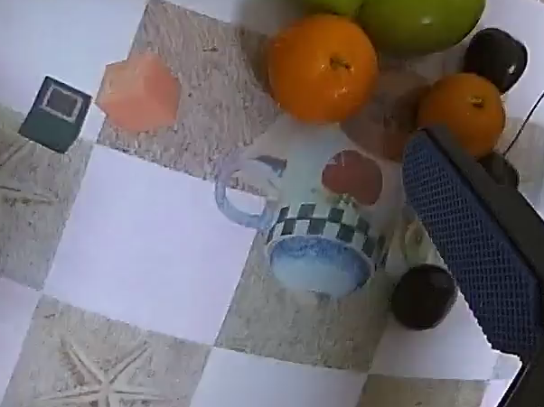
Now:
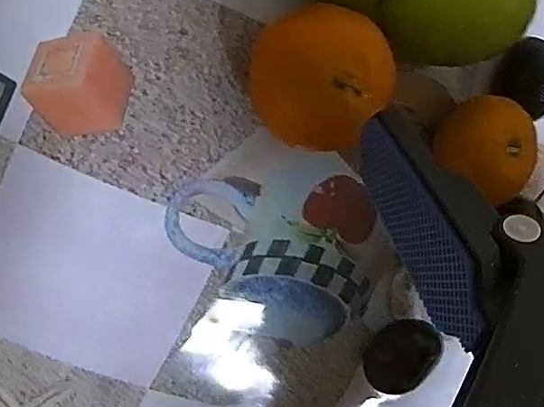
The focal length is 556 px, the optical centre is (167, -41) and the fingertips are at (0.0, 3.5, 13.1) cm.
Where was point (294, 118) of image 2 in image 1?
[305, 106]
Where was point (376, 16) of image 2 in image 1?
[359, 21]
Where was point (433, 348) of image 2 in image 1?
[448, 287]
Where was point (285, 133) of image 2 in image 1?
[300, 118]
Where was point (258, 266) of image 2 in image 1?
[292, 227]
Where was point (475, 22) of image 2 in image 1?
[438, 19]
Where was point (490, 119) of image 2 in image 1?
[459, 90]
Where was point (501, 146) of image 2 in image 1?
[469, 107]
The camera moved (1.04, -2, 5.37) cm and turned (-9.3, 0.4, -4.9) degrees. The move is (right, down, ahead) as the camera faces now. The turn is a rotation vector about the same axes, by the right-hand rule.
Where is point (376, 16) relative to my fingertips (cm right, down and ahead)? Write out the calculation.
Match in image 1: (359, 21)
Lens distortion: noticeable, but triangulation still works here
Without the rotation = (359, 21) rotated by (9.3, -0.4, 4.9) degrees = (351, -54)
Parallax in y = -54 - 16 = -70 px
Pixels from centre = -54 - (-41) = -13 px
Depth = (focal length · move down - pixels from centre · move ahead) / parallax = (556 · (-2) - (-13) · 5.37) / (-70) = (-1112 - (-69.81)) / (-70) = -1042.19 / (-70) = 14.9 cm
Right of the camera ≈ 5.9 cm
Down from the camera ≈ 1.6 cm
Offset = (right, down, depth) - fingertips = (5.9, 1.6, 14.9) - (0.0, 3.5, 13.1) = (5.9, -1.9, 1.8) cm
Between the fingers? no
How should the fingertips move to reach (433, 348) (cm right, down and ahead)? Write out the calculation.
Match in image 1: (448, 287)
Lens distortion: too large to triangulate
Estimated depth ≈ 12.8 cm
Right of the camera ≈ 8.4 cm
Down from the camera ≈ 12.2 cm
Offset = (right, down, depth) - fingertips = (8.4, 12.2, 12.8) - (0.0, 3.5, 13.1) = (8.4, 8.7, -0.3) cm
Between the fingers? no
